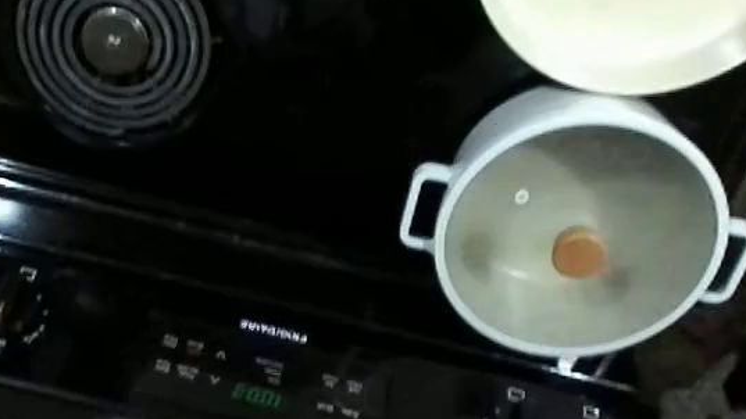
For a two-finger grasp, how wide is the pot at <585, 228>? Give it in metres.
0.232
Find the distance between the pot at <585, 228> and the camera. Give it in metres.
0.902
what is distance of the stove at <227, 50> to the camera
Give it in metres.
0.935
